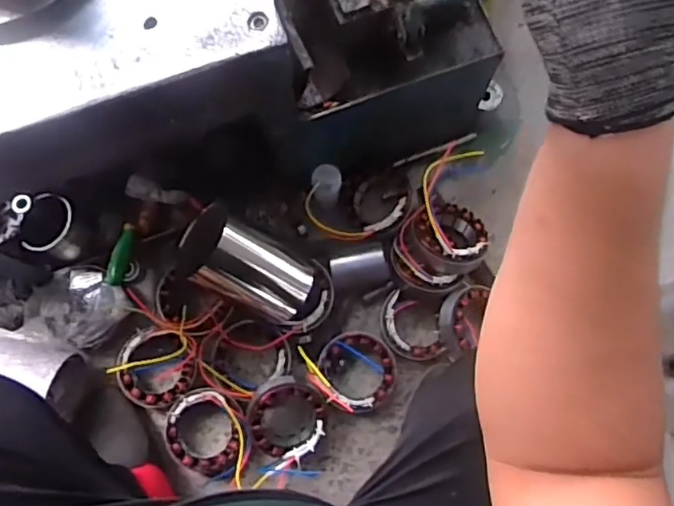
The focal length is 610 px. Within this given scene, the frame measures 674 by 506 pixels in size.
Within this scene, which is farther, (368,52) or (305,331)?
(305,331)

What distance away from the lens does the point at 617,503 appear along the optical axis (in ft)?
1.176

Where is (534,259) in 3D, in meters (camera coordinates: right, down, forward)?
(0.107, 0.004, 0.331)

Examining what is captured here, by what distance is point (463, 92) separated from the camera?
1211 millimetres

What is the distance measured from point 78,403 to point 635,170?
855 millimetres

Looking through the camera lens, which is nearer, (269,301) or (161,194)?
(269,301)

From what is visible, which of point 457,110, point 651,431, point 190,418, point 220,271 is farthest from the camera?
point 457,110

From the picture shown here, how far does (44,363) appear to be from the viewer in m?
0.828

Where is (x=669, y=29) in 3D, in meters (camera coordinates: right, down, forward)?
(0.133, -0.089, 0.243)

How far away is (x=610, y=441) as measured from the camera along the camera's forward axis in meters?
0.341

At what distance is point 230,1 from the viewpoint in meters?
0.595

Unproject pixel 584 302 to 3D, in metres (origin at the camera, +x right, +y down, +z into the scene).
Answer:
(0.126, 0.025, 0.310)

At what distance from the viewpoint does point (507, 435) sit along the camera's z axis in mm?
382

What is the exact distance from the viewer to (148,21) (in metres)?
0.583

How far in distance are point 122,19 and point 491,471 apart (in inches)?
20.26

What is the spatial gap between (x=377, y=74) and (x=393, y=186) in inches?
10.33

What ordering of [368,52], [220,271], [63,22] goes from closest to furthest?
[63,22] < [368,52] < [220,271]

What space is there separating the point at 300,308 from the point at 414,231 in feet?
0.679

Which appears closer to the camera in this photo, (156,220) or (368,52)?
(368,52)

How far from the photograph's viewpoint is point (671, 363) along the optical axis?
2.803 ft

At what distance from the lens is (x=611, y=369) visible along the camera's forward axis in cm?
32.1

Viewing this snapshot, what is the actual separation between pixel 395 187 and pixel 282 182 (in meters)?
0.198

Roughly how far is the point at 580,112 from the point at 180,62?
0.423 m
